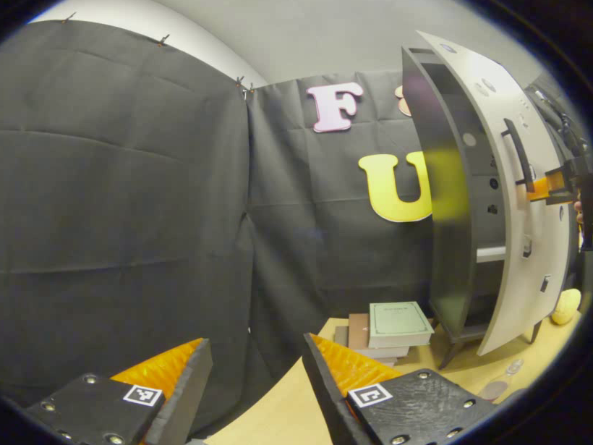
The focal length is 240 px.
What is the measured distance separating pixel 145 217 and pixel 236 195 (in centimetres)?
51.7

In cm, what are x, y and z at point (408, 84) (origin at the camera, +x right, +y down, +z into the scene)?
(43.3, -54.9, 61.5)

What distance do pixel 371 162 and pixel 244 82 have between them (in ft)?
3.53

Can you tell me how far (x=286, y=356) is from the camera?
115.0 cm

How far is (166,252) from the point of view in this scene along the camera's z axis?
0.69 m

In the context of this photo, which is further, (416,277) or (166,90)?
(416,277)

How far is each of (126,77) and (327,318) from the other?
1.50 metres

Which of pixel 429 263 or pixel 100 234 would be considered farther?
pixel 429 263

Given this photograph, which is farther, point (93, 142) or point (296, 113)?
point (296, 113)

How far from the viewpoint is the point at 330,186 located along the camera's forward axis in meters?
1.07

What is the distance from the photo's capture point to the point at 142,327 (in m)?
0.55

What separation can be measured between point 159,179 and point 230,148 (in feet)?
1.62

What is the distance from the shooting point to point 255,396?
3.390 ft

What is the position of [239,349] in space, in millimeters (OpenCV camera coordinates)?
(-259, 723, 972)

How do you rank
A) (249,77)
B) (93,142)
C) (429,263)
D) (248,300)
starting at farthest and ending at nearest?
(249,77)
(248,300)
(429,263)
(93,142)

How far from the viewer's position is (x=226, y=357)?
0.88 m

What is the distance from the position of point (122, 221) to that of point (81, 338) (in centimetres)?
42.9

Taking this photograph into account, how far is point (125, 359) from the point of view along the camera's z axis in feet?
1.49

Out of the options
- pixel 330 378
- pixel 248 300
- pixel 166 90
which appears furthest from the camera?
pixel 248 300

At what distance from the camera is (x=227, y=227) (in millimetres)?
1010

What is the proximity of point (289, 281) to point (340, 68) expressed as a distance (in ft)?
9.60

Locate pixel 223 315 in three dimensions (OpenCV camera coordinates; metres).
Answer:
(-0.311, 0.474, 0.910)

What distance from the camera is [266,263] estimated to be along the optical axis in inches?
44.67
